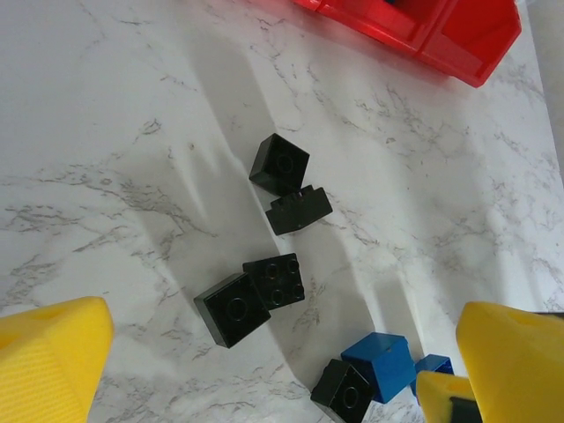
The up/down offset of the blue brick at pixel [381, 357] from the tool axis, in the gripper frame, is 5 inches down.
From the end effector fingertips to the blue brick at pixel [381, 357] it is 7 inches.
